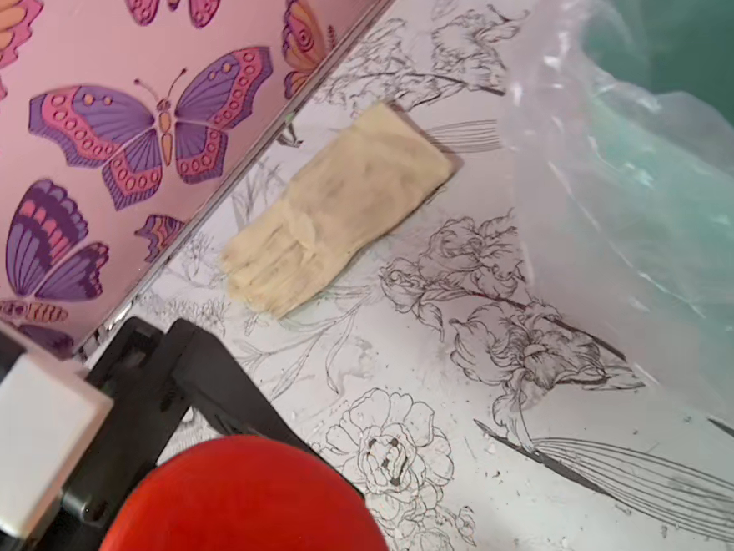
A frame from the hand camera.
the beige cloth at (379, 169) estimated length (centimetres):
24.1
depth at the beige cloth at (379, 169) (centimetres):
56.6
